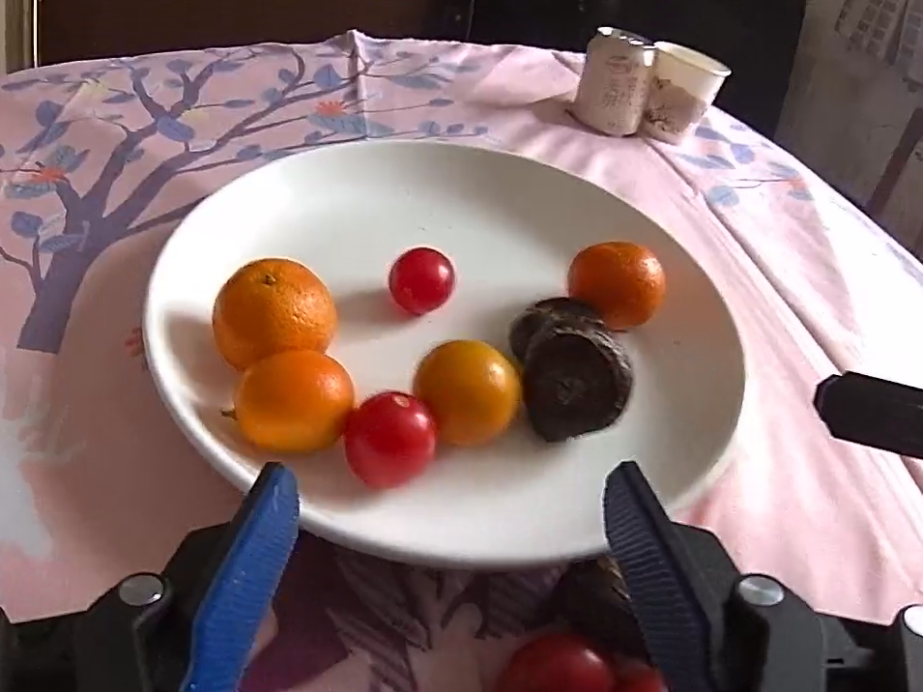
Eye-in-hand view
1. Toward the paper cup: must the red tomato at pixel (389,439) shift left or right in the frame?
right
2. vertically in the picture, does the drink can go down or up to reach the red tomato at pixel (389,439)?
down
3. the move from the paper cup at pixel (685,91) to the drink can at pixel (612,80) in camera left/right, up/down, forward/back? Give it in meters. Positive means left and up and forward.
[0.072, 0.001, -0.006]
